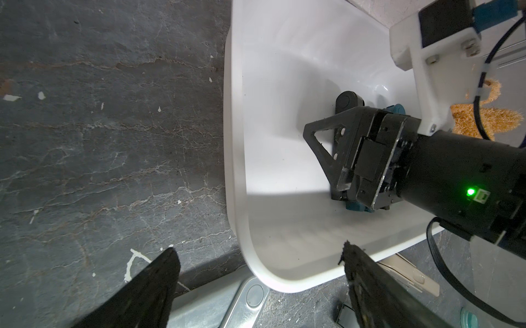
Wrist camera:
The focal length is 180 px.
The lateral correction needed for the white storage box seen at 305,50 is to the right.
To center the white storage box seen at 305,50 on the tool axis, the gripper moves 5.7 cm to the right and 9.6 cm up.
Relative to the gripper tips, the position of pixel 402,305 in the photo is lower.
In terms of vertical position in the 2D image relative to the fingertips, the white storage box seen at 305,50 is further up.
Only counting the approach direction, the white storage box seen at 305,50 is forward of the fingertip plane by 21.3 cm.
